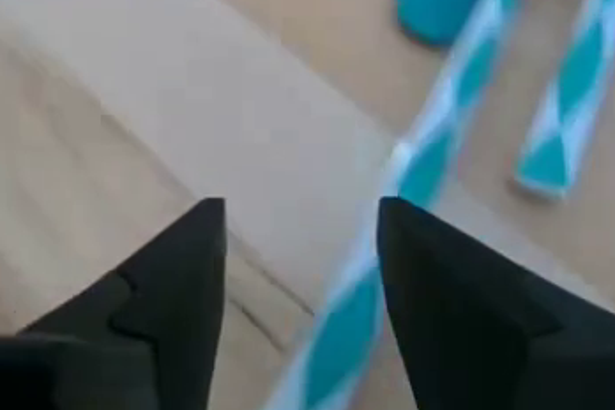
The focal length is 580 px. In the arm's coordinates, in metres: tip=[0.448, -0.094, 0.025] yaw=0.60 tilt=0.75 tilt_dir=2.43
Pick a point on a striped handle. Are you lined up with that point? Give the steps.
Striped handle: at (419, 174)
Spot straight below the gripper: (322, 242)
Error right in the picture ≈ 0.023 m
Error up in the picture ≈ 0.014 m
Picture right, in the arm's axes = (cos(yaw), sin(yaw)) = (cos(0.60), sin(0.60)) = (0.825, 0.565)
Picture up, in the arm's axes = (-sin(yaw), cos(yaw)) = (-0.565, 0.825)
Move = error right × picture right + error up × picture up = 0.023 × (0.825, 0.565) + 0.014 × (-0.565, 0.825) = (0.011, 0.025) m
New position = tip + move = (0.448, -0.094) + (0.011, 0.025) = (0.459, -0.069) m
Length of the move = √(0.011² + 0.025²) = 0.027 m
Lined up (within 0.02 m)? 0.027 ≥ 0.02, so no
